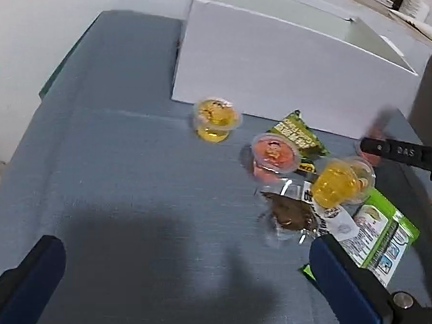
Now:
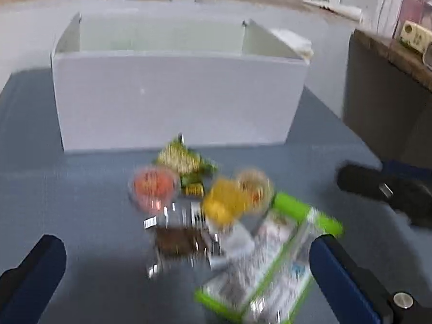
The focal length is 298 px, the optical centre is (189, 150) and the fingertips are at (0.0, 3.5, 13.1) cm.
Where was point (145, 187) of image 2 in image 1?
[268, 154]
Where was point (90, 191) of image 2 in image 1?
[201, 145]
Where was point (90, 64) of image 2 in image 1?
[234, 17]
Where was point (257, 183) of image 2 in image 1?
[363, 176]
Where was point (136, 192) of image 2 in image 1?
[257, 157]
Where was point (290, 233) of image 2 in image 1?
[383, 228]
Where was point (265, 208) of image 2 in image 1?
[363, 200]
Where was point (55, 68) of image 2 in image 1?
[195, 11]
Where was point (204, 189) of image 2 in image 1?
[315, 169]
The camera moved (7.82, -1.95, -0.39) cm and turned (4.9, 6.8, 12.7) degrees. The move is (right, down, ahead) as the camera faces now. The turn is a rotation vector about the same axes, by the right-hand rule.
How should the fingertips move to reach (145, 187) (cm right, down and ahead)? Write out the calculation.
Same point in image 1: (268, 154)
Lens distortion: small
Corrected for the turn = (268, 154) rotated by (-4.9, -6.8, -12.7) degrees = (233, 166)
Disparity in x = 233 - 145 = 88 px
Pixels from centre = 233 - 189 = 44 px
Depth = (focal length · move right - pixels from centre · move ahead) / disparity = (298 · 7.82 - 44 · (-0.39)) / 88 = (2330.36 - (-17.16)) / 88 = 2347.52 / 88 = 26.7 cm
Right of the camera = (x - centre x) · depth / focal length = (145 - 189) · 26.7 / 298 = -3.9 cm
Down from the camera = (y - centre y) · depth / focal length = (187 - 150) · 26.7 / 298 = 3.3 cm
Offset = (right, down, depth) - fingertips = (-3.9, 3.3, 26.7) - (0.0, 3.5, 13.1) = (-3.9, -0.2, 13.6) cm
Would closing now pinch that exact spot? no
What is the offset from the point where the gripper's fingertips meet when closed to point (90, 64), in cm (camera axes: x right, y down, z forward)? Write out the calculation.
Same point in image 1: (234, 17)
Lens distortion: too large to triangulate
Depth by eye ≈ 26.4 cm
Right of the camera ≈ -9.4 cm
Down from the camera ≈ -8.3 cm
Offset = (right, down, depth) - fingertips = (-9.4, -8.3, 26.4) - (0.0, 3.5, 13.1) = (-9.4, -11.8, 13.3) cm
Would closing now pinch that exact spot? no
